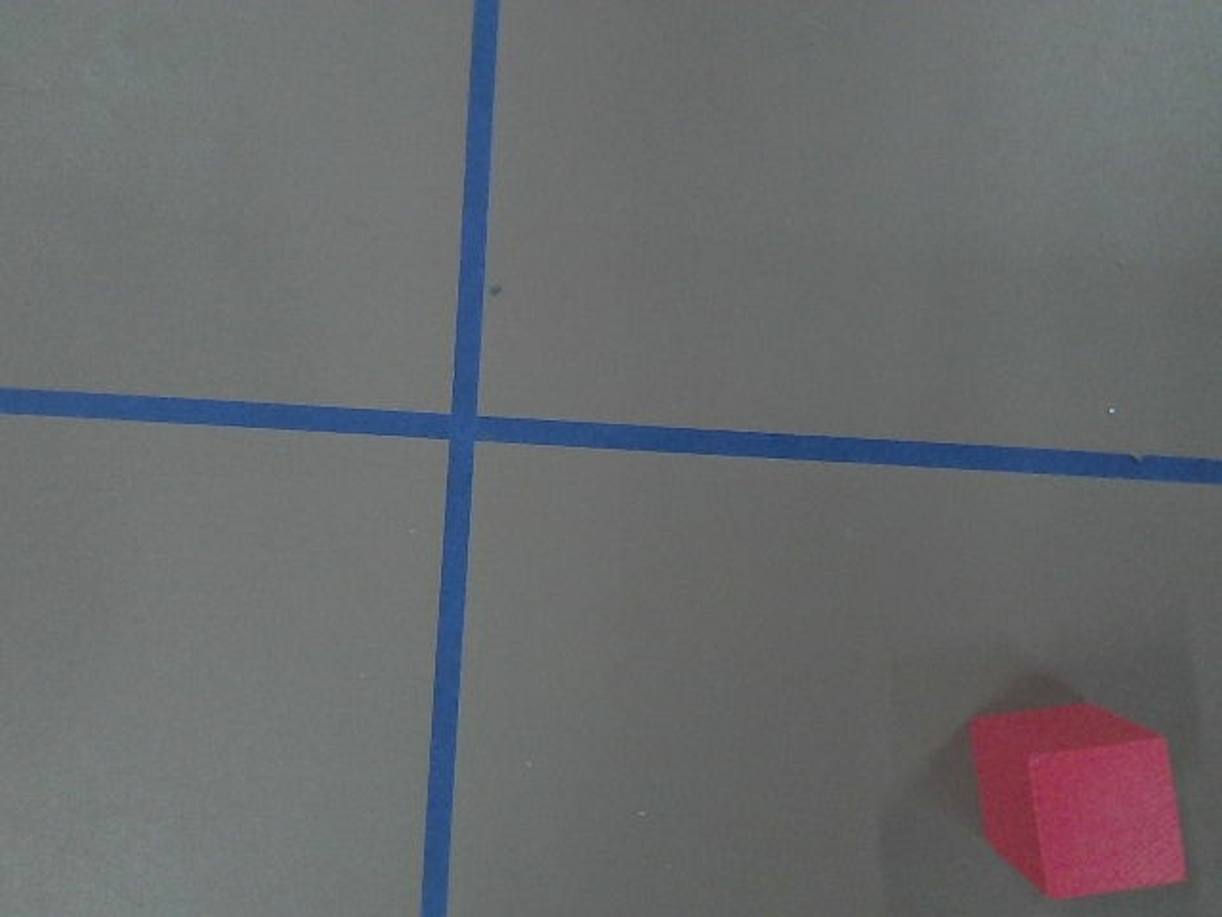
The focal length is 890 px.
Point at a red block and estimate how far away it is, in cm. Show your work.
Pixel: (1079, 810)
Edge pixels: (982, 813), (1173, 786)
Apparent size = √((1173 - 982)² + (813 - 786)²) = 193 px
Actual size ≈ 6.8 cm
Depth = focal length · actual size / apparent size = 890 · 6.8 / 193 = 31.4 cm
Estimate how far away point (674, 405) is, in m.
0.354
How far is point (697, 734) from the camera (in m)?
0.352
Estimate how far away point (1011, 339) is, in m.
0.358
